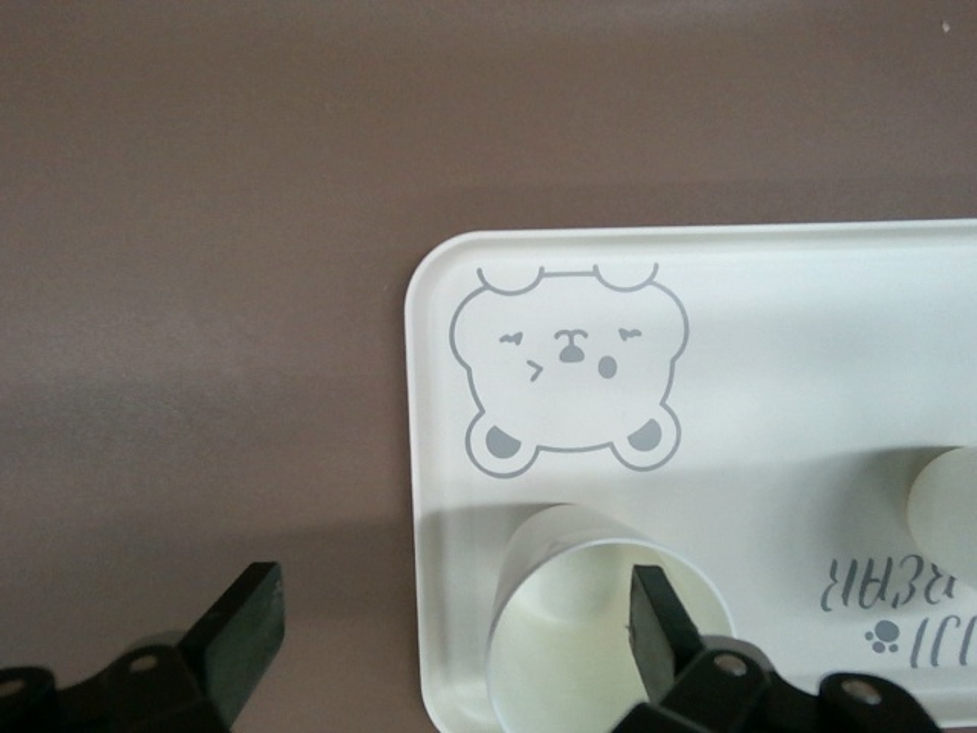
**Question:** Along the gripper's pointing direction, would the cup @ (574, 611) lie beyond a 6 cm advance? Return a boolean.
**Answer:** true

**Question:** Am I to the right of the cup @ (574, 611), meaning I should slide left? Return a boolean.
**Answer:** false

